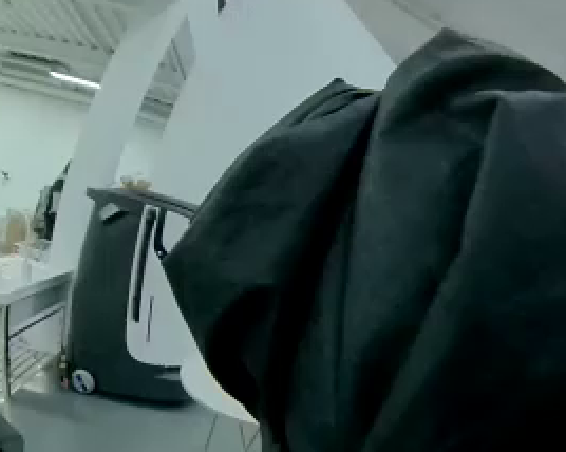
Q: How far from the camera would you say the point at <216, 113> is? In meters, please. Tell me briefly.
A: Roughly 3.13 m from the viewpoint.
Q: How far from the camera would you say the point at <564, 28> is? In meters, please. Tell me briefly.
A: Roughly 3.62 m from the viewpoint.
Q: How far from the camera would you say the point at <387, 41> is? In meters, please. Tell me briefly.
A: Roughly 6.94 m from the viewpoint.
